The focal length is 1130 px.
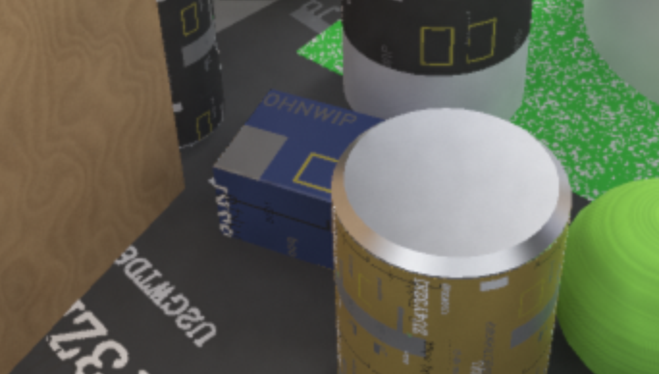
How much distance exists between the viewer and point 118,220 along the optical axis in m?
0.474

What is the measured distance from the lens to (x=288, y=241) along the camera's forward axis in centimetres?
47.6

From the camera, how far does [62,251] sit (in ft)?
1.464

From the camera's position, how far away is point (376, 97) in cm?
52.5

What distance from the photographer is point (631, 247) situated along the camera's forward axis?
390 millimetres

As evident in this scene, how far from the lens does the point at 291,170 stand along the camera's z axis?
0.461 m

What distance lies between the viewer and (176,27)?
1.578ft

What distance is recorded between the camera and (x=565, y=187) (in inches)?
14.01
